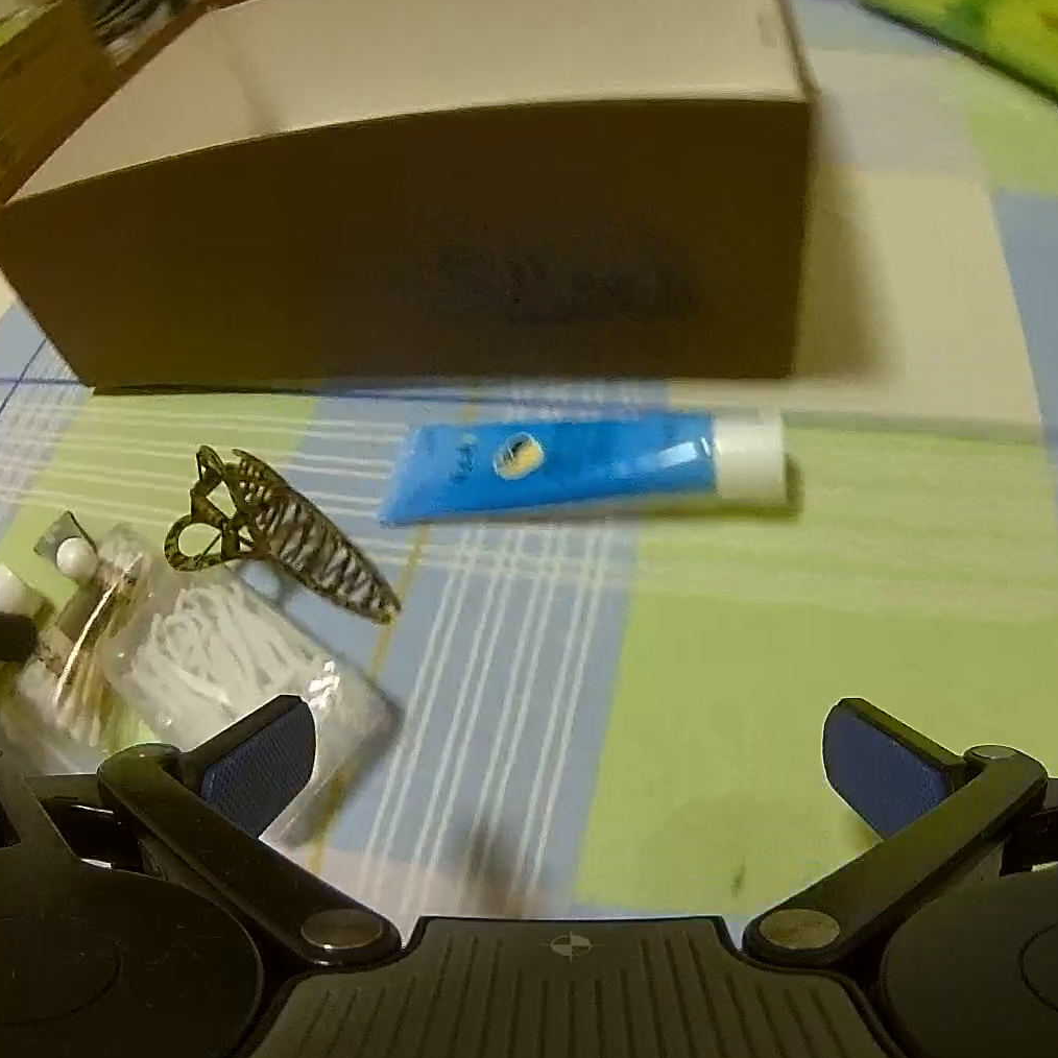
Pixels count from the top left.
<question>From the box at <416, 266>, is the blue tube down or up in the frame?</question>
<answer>down</answer>
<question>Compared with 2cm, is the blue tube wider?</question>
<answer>yep</answer>
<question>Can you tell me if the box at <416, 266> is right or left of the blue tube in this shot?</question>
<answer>left</answer>
